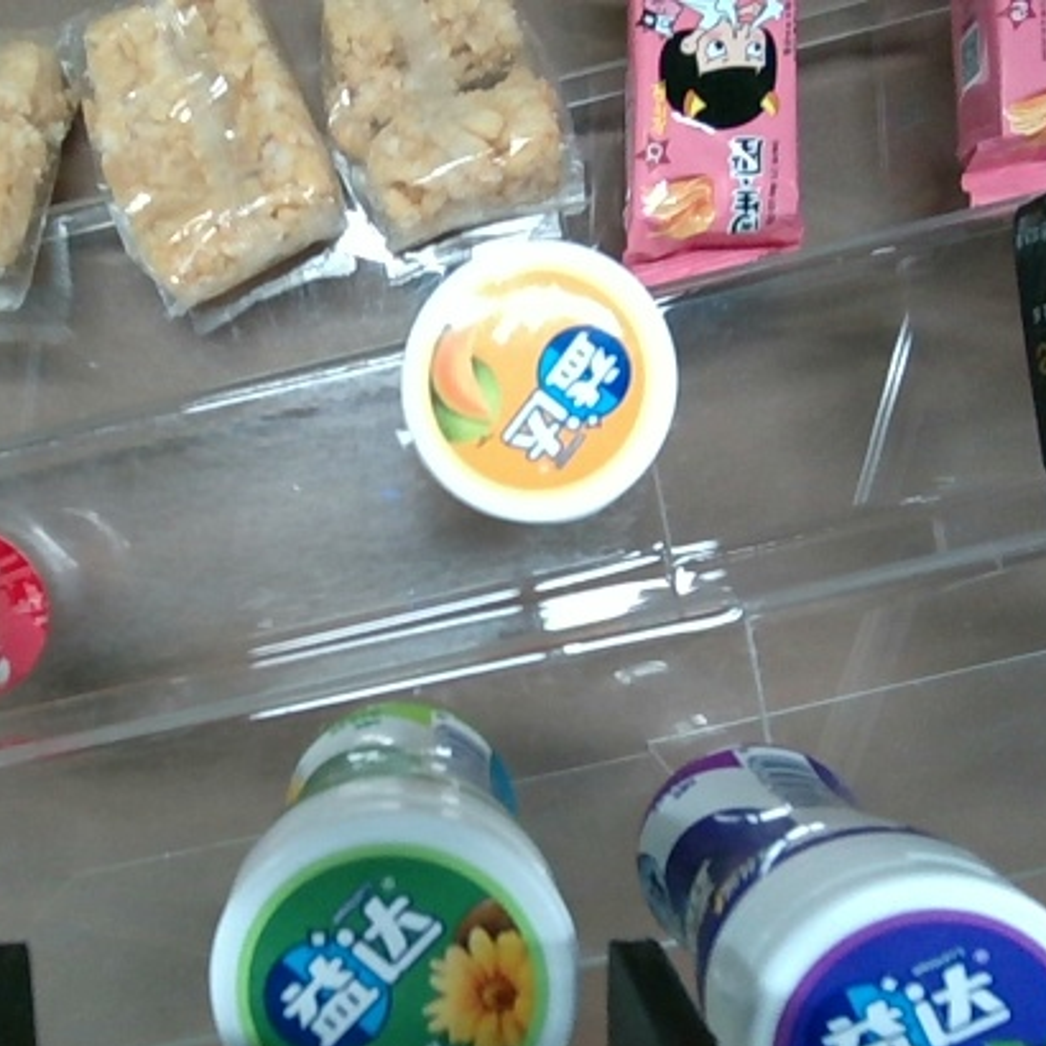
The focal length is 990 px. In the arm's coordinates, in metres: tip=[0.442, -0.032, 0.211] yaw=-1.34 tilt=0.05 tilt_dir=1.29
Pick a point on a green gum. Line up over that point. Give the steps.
Green gum: at (391, 963)
Where the gripper would land: (329, 951)
Offset right in the image ≈ 0.010 m
Offset up in the image ≈ 0.005 m
Image right, in the arm's axes = (cos(yaw), sin(yaw)) = (cos(-1.34), sin(-1.34)) = (0.229, -0.973)
Image up, in the arm's axes = (-sin(yaw), cos(yaw)) = (0.973, 0.229)
Move = offset right × image right + offset up × image up = 0.010 × (0.229, -0.973) + 0.005 × (0.973, 0.229) = (0.007, -0.009) m
Goal = tip + move = (0.442, -0.032) + (0.007, -0.009) = (0.449, -0.041) m
Length of the move = √(0.007² + (-0.009)²) = 0.011 m
Lined up to begin with (within 0.02 m)? 0.011 < 0.02, so yes
